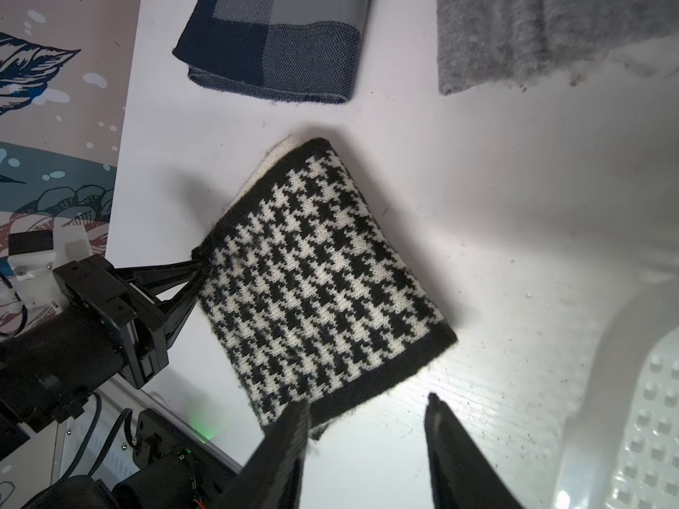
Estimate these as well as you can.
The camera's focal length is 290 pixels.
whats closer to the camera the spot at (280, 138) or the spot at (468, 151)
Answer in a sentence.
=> The spot at (468, 151) is closest.
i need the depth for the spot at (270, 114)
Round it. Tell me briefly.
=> Estimated at 31 cm.
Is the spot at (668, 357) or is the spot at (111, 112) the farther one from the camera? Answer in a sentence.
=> The spot at (111, 112) is further.
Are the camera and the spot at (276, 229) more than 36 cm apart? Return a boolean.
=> False
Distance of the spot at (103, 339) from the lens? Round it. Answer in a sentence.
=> I'd estimate 20 cm.
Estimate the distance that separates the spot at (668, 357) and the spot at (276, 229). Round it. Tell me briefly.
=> Approximately 28 cm.
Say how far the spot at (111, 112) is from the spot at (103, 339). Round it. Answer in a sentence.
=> That's roughly 42 cm.
